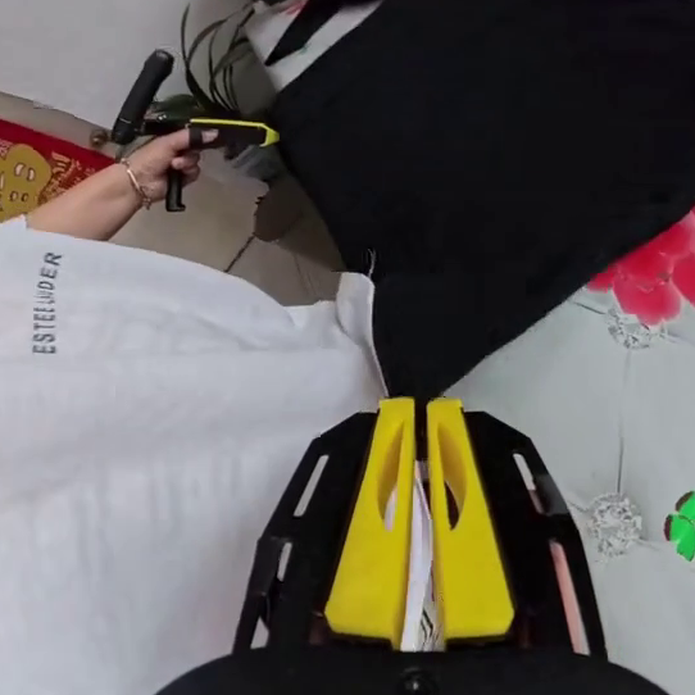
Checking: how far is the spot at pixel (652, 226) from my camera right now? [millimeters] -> 160
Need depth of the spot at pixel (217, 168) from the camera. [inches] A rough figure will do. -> 51
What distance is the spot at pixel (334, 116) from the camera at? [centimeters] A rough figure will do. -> 36
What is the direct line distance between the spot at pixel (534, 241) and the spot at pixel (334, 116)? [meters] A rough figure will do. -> 0.28
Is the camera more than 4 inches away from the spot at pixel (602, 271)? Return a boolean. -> true
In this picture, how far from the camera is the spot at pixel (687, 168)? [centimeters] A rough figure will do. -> 15
